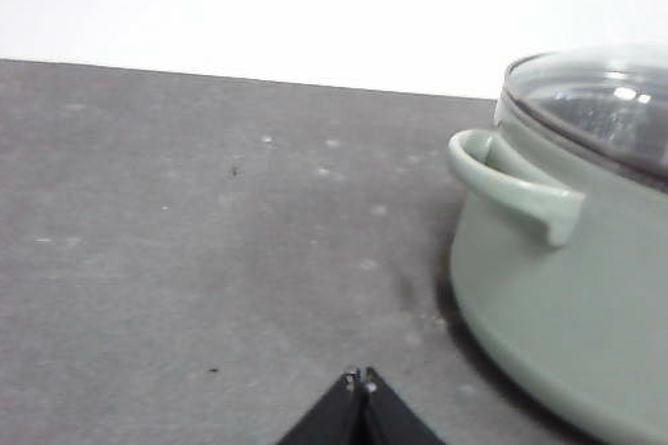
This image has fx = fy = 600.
teleop check: sideways distance from claw to the steamer @ (626,279)? (Unit: metres) Answer in JSON. Count right as positive.
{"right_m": 0.104}

Would the steamer @ (626,279) remain out ahead of the end effector after it moves 0.2 m forward? Answer in JSON.
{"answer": false}

